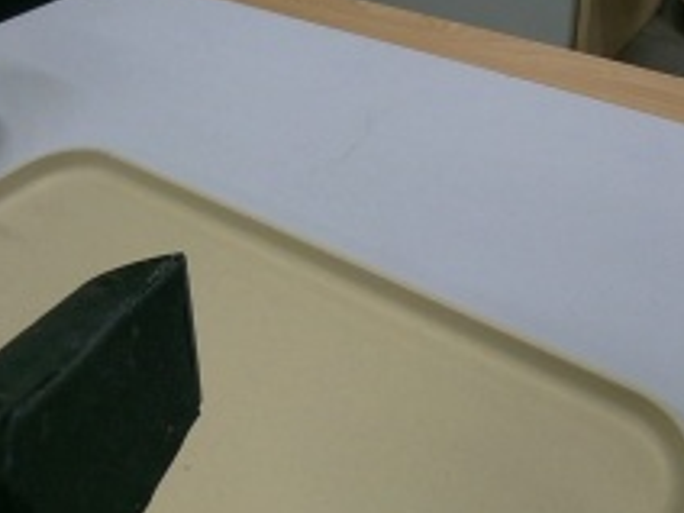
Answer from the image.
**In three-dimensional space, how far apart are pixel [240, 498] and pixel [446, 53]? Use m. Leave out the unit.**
0.382

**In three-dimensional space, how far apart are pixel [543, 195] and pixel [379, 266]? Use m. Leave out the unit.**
0.100

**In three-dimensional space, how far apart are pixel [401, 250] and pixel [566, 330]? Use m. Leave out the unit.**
0.091

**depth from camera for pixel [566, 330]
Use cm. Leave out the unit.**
29.1

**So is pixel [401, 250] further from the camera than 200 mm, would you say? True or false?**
True.

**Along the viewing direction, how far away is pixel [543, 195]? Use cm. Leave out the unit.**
36.1

